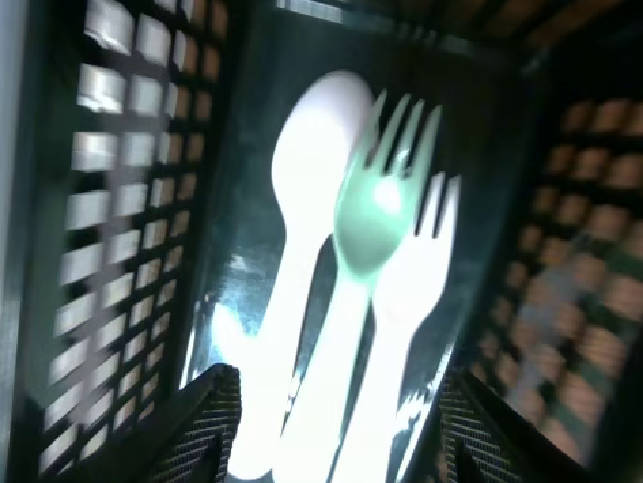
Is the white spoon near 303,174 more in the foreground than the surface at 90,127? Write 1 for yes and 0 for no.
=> 0
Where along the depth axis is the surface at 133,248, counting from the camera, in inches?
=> approximately 4.5in
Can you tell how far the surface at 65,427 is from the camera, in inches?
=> approximately 4.2in
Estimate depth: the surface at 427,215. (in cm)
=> approximately 14.9cm
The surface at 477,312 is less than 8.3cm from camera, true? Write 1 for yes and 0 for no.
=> 0
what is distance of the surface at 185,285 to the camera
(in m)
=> approximately 0.156m
